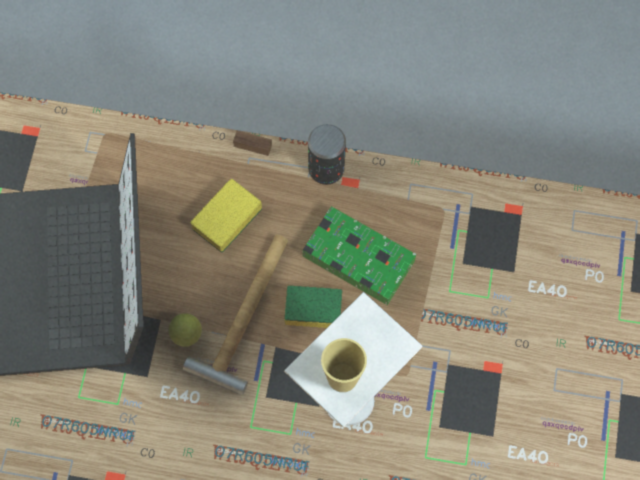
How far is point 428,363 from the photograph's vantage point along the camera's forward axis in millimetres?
2206

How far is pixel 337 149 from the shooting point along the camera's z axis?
221.4cm

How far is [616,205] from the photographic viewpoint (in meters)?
2.312

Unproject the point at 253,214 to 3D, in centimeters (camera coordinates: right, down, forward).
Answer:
(-11.8, -4.5, 228.0)

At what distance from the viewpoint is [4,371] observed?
2.184 meters

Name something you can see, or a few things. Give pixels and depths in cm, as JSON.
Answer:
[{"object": "ball", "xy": [185, 330], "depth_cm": 216.7}, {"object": "sponge", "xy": [226, 215], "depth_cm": 226.3}]

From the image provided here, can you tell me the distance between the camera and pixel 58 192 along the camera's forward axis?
2.302 meters

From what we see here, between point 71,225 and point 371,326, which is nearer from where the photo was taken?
point 371,326

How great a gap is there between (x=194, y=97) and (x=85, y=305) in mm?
1062

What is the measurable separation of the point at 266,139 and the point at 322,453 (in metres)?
0.577

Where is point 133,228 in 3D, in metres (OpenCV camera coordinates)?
(-0.301, -0.019, 2.073)

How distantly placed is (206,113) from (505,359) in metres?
1.237

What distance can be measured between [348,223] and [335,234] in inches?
1.22

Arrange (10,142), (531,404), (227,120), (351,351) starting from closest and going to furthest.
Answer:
(351,351) → (531,404) → (10,142) → (227,120)

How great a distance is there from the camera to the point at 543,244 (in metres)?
2.285

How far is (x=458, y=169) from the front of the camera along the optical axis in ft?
7.664

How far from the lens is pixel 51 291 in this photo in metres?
2.234

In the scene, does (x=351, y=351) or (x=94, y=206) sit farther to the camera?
(x=94, y=206)
